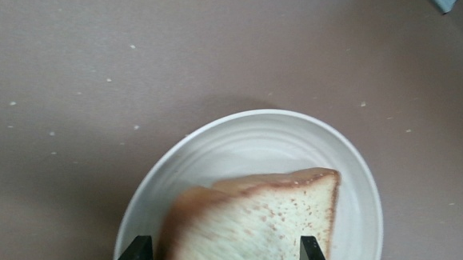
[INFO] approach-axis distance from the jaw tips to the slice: 1.2 cm
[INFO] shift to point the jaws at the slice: 0.0 cm to the right, 1.0 cm down
